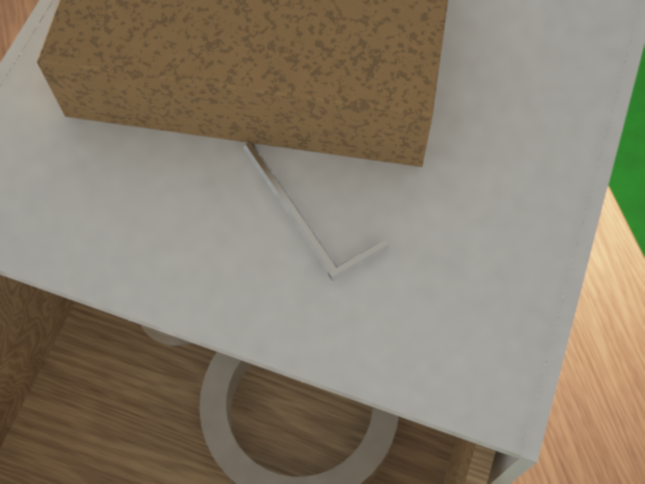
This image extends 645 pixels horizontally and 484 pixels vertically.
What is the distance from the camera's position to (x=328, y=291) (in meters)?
0.332

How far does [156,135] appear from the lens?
361 millimetres

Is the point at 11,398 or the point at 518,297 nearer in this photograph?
the point at 518,297

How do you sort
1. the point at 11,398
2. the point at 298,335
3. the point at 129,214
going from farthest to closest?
the point at 11,398 > the point at 129,214 > the point at 298,335

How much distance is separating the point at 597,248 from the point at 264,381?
64.9cm

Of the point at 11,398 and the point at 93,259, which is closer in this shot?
the point at 93,259

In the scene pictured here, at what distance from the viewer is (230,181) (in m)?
0.352

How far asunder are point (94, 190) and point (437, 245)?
0.142 m

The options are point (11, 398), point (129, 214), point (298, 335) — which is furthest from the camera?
point (11, 398)

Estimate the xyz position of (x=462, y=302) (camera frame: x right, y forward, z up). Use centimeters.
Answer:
(5.4, 32.9, -2.3)

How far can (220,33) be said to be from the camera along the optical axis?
1.093 ft

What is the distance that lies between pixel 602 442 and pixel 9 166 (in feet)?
2.453

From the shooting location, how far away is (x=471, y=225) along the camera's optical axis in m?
0.343

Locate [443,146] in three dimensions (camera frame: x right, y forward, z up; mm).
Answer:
(51, 358, 40)

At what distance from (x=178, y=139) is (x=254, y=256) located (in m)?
0.063

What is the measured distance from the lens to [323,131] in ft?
1.116

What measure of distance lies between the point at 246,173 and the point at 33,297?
0.506ft

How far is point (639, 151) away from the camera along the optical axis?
1.925m

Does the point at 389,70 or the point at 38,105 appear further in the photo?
the point at 38,105

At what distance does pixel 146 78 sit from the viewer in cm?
32.7

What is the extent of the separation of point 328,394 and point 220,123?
0.601ft

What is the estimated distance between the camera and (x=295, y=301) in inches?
13.00

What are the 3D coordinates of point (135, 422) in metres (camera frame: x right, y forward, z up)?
(-0.101, 0.461, -0.097)
